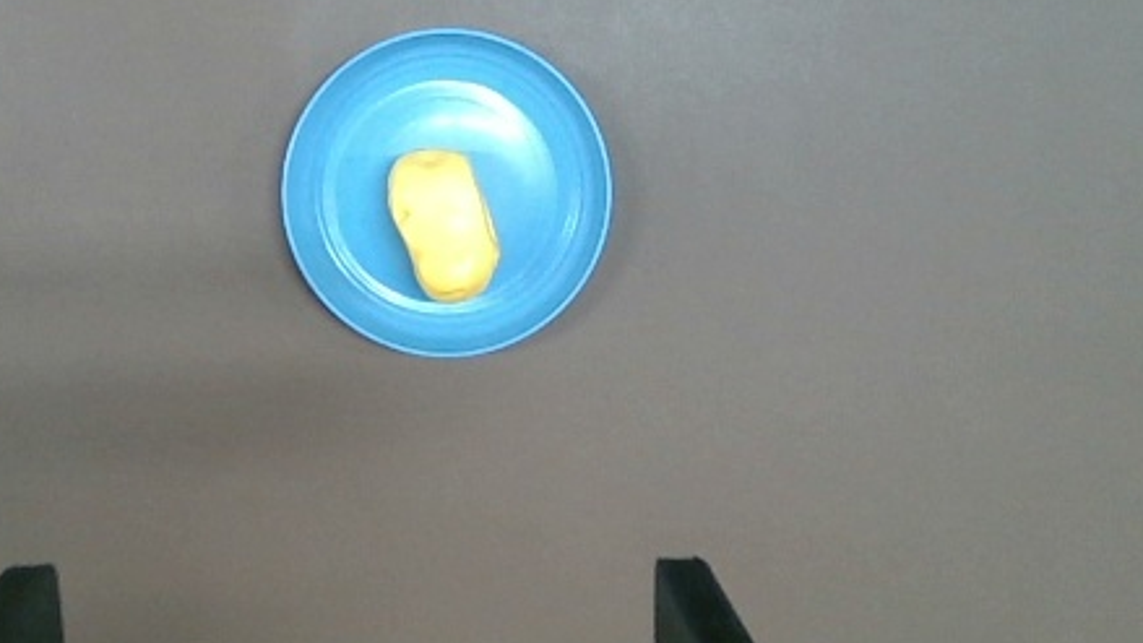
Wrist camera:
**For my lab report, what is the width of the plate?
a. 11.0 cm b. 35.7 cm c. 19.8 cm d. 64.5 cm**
c. 19.8 cm

